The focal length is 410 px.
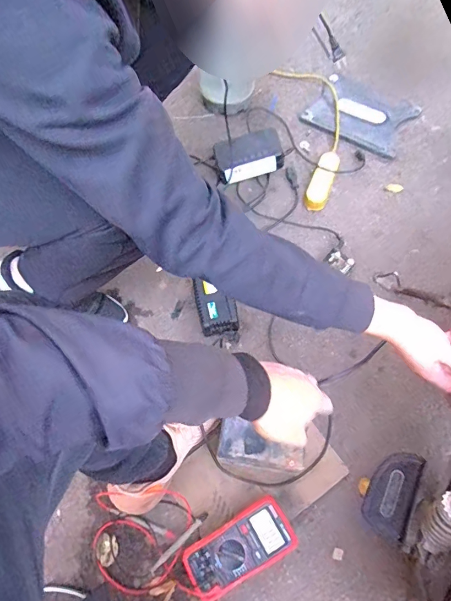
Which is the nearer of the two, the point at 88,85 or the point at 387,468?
the point at 88,85

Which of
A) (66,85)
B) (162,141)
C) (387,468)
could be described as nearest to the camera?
(66,85)

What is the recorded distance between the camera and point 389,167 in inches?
42.23

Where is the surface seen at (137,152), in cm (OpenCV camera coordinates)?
(-8.3, -14.2, 39.5)

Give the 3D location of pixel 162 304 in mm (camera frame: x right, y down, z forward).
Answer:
(-142, 10, 925)

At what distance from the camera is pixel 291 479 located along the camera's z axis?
2.435ft

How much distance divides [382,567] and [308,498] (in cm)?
16.6

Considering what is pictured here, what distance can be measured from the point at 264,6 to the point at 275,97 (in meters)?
0.37

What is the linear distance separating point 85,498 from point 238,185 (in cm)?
78.3

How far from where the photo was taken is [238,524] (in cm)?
68.4

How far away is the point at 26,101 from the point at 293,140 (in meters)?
0.87

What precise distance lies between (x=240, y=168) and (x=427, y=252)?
503 millimetres

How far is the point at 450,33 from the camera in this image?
1284 millimetres

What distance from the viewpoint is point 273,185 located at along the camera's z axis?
1.05 metres

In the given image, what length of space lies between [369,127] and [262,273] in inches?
34.38

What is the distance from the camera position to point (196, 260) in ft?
1.49

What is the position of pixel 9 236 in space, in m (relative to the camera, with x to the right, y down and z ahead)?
(-0.303, -0.089, 0.581)

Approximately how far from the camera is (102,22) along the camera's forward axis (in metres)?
0.35

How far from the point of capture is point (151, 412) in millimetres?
304

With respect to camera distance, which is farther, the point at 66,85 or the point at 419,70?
the point at 419,70

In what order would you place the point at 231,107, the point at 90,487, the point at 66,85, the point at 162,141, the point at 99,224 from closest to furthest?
1. the point at 66,85
2. the point at 162,141
3. the point at 99,224
4. the point at 90,487
5. the point at 231,107

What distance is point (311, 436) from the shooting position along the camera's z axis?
29.96 inches
